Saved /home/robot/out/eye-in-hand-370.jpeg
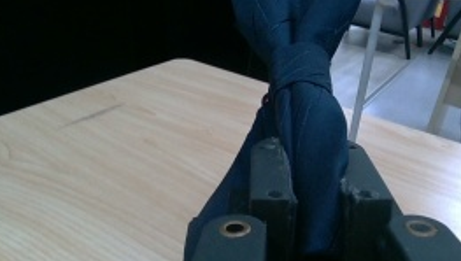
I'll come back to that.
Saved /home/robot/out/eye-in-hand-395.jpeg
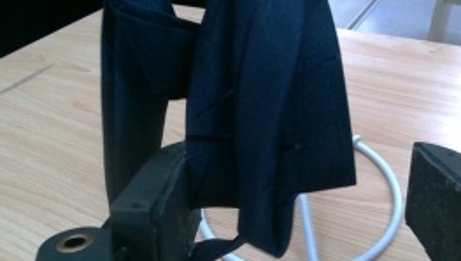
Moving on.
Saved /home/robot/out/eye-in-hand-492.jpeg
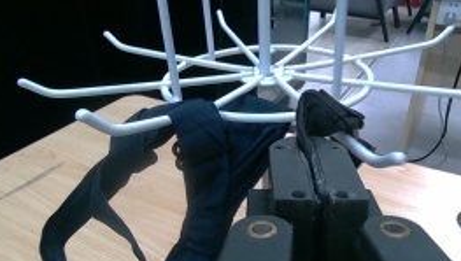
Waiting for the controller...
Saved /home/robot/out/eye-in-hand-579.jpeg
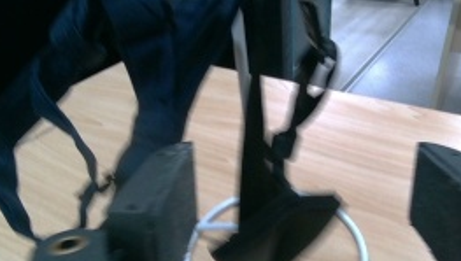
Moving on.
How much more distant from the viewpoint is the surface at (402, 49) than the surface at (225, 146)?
175.9 cm
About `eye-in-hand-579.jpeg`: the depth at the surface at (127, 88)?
55.4 cm
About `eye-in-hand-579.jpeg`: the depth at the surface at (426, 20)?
255.4 cm
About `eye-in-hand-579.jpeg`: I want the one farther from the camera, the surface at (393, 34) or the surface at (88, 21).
the surface at (393, 34)
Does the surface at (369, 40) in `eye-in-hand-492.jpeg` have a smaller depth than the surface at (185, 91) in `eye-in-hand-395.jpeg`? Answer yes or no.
no
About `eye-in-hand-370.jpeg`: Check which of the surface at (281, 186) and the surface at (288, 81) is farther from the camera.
the surface at (288, 81)
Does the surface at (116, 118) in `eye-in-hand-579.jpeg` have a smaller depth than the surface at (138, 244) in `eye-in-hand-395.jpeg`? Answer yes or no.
no
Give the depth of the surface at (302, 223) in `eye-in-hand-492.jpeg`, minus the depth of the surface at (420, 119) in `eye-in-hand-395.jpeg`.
-22.0 cm
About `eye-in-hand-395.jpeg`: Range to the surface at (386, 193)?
24.3 cm
